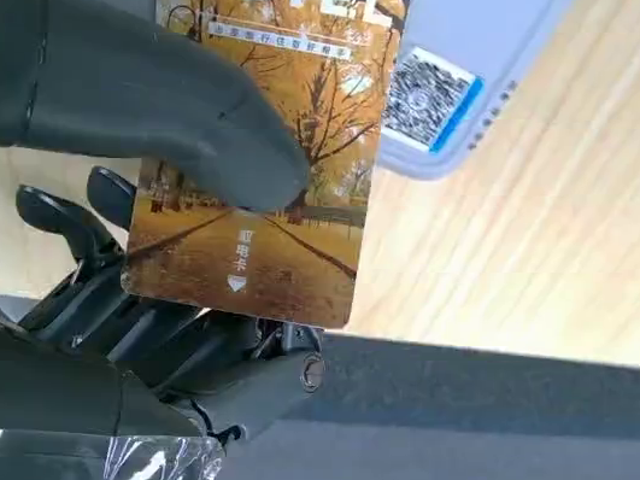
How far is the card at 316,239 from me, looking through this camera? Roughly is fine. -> About 12 cm.
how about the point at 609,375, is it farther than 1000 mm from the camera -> Yes.
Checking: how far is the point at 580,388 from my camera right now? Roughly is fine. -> About 167 cm.
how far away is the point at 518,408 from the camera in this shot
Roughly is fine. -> About 169 cm.
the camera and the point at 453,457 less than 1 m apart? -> No.
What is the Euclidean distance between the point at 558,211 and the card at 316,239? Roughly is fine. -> About 12 cm.
